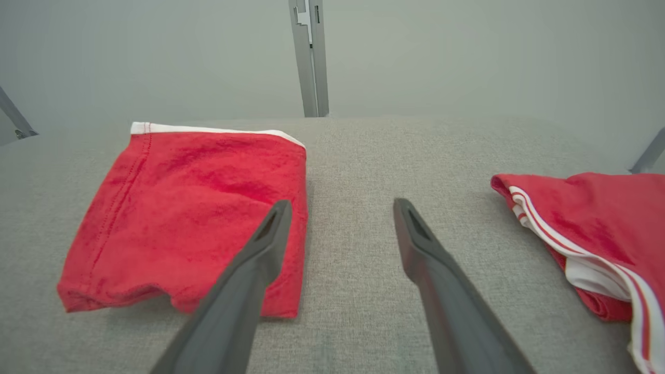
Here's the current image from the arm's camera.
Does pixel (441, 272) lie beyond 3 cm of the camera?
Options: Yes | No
Yes
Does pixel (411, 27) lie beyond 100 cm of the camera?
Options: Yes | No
No
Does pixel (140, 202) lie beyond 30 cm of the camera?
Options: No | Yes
No
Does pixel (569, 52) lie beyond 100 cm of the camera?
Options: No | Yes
No
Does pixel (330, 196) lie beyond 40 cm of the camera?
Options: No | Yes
No
